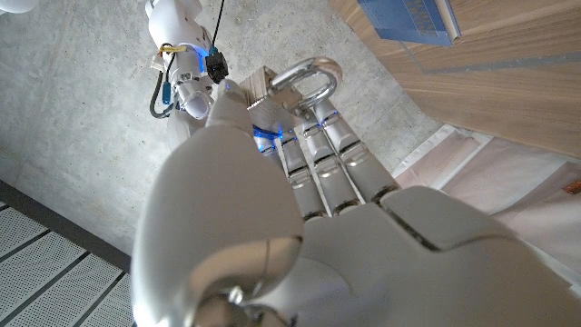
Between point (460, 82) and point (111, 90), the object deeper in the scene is point (111, 90).
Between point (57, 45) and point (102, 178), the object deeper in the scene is point (102, 178).
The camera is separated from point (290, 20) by 772 mm.
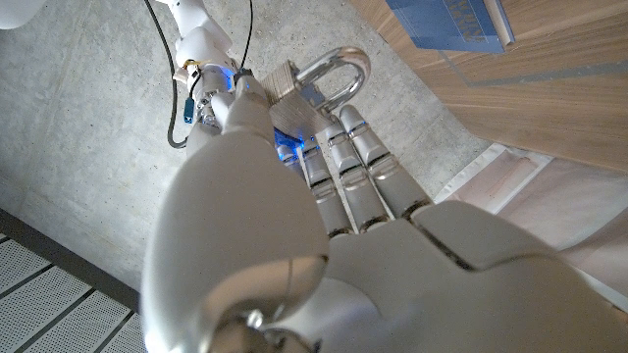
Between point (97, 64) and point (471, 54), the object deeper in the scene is point (97, 64).
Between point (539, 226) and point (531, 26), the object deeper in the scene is point (539, 226).
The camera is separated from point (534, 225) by 521 mm.
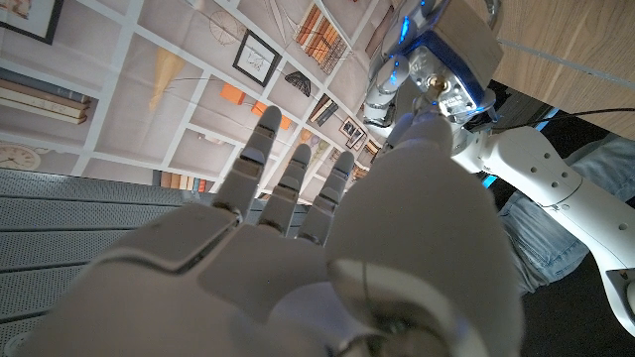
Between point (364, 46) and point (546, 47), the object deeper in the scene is point (364, 46).
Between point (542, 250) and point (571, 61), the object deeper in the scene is point (542, 250).
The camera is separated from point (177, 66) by 533 mm.
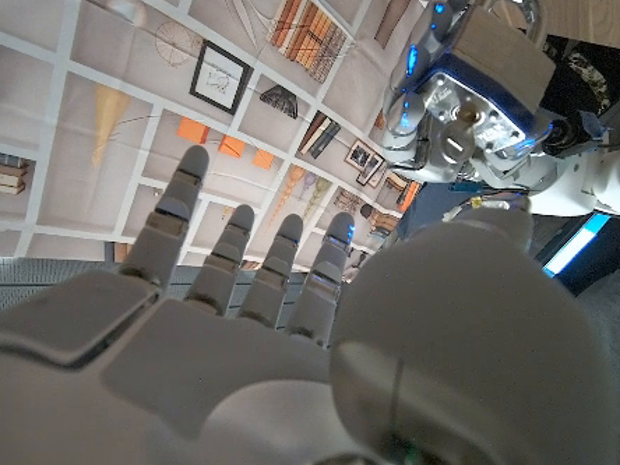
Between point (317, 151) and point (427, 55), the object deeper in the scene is point (317, 151).
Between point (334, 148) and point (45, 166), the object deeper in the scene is point (334, 148).
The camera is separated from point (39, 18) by 432 mm.
